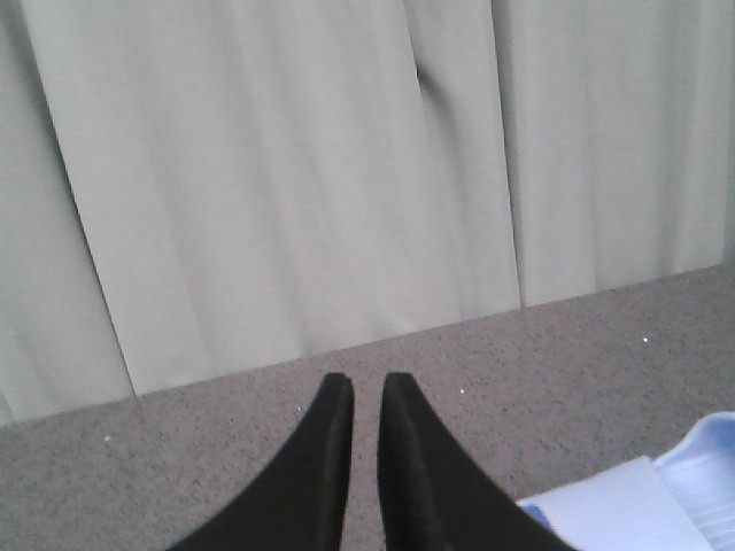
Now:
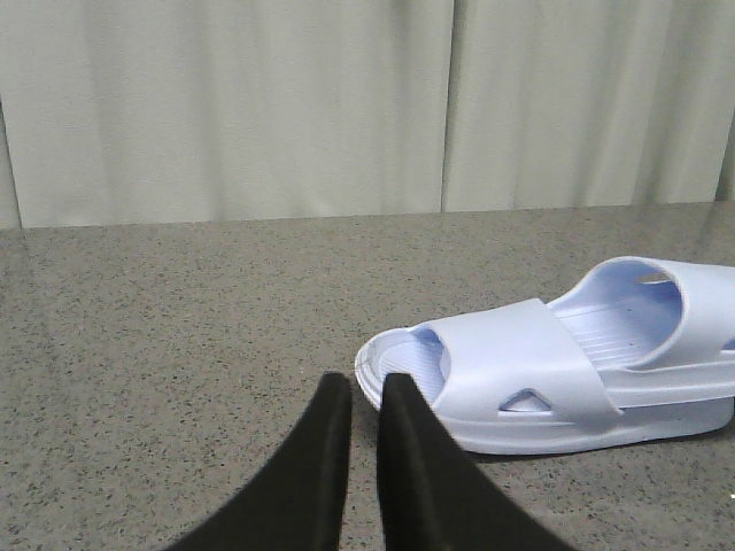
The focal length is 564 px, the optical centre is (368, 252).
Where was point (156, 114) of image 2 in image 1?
[239, 274]
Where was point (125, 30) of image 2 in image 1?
[203, 209]
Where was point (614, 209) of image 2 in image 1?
[706, 273]
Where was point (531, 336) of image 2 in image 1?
[650, 525]
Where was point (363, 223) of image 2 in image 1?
[445, 336]
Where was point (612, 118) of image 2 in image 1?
[688, 186]
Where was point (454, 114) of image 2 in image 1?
[520, 217]
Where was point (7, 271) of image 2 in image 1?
[130, 452]
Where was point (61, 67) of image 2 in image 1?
[152, 253]
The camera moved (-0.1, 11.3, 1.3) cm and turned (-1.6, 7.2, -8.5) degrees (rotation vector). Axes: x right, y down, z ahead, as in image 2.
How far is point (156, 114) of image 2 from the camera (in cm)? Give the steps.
In image 1: (239, 274)
Lens distortion: small
Corrected for the turn = (239, 274) rotated by (1.6, -7.2, 8.5) degrees = (161, 233)
Shift in y = 233 − 114 = 119 px
Pixels from centre = 233 − 252 = -19 px
Depth = (focal length × move down − pixels from centre × move ahead) / shift = (564 × 11.3 − (-19) × 1.3) / 119 = (6373.2 − (-24.7)) / 119 = 6397.9 / 119 = 53.8 cm
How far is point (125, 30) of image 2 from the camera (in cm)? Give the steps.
In image 1: (203, 209)
Lens distortion: small
Corrected for the turn = (203, 209) rotated by (1.6, -7.2, 8.5) degrees = (132, 160)
Shift in y = 160 − 30 = 130 px
Pixels from centre = 160 − 252 = -92 px
Depth = (focal length × move down − pixels from centre × move ahead) / shift = (564 × 11.3 − (-92) × 1.3) / 130 = (6373.2 − (-119.6)) / 130 = 6492.8 / 130 = 49.9 cm
